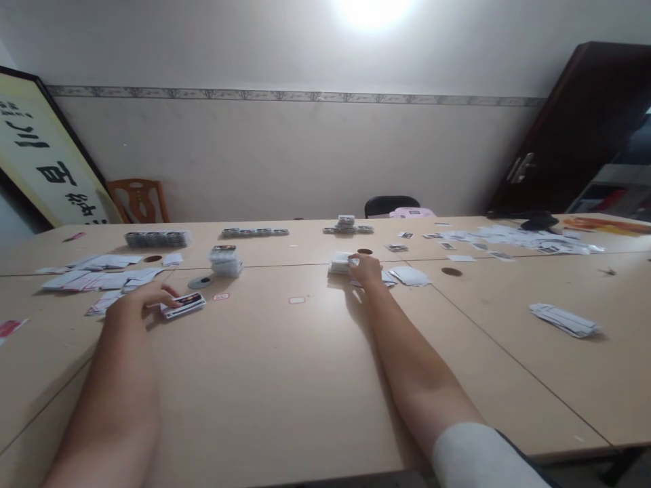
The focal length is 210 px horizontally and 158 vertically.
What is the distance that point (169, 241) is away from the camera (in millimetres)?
751

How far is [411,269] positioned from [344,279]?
22.1 centimetres

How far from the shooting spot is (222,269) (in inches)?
22.07

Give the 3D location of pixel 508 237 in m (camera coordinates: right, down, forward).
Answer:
(0.783, -0.038, 0.992)

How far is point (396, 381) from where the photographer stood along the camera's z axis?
296 millimetres

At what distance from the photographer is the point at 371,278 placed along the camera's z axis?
47.1 centimetres

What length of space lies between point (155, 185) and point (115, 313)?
2139 mm

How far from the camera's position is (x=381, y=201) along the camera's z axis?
1736 mm

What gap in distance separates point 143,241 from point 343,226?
77.6 centimetres

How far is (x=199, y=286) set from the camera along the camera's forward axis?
0.546m

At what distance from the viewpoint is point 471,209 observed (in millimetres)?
2531

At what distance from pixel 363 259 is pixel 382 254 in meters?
0.272

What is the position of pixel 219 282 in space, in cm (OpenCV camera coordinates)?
(-29.0, 14.0, 56.7)

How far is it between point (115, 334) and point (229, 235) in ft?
2.109

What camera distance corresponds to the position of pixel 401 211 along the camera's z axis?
1.678 meters

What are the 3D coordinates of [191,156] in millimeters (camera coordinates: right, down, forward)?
(-1245, -1086, 1905)

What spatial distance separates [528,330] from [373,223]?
75.8cm

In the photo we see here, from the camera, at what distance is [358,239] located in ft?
2.948
